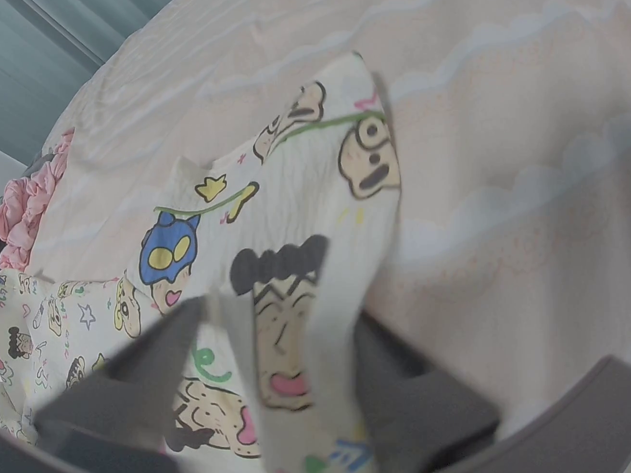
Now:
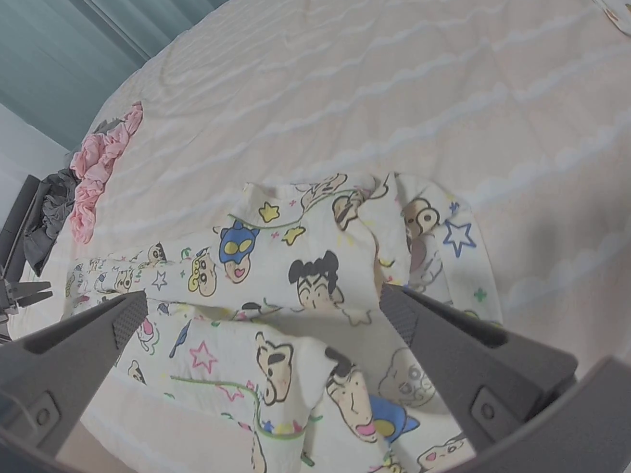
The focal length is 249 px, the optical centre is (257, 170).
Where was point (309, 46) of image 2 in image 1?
[303, 39]
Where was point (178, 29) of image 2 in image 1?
[133, 29]
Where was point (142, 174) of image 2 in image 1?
[52, 263]
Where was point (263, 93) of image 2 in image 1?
[210, 150]
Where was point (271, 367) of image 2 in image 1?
moved
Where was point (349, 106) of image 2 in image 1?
[458, 254]
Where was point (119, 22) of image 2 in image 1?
[68, 26]
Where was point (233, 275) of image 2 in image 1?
moved
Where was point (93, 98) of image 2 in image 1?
[50, 113]
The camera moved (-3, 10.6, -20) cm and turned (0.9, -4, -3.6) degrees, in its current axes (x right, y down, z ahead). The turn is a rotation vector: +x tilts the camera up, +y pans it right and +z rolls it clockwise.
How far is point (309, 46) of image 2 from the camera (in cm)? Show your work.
In image 1: (303, 39)
Lens distortion: too large to triangulate
Depth ≈ 37.9 cm
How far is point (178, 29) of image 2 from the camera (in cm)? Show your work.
In image 1: (133, 29)
Lens distortion: too large to triangulate
Depth ≈ 137.7 cm
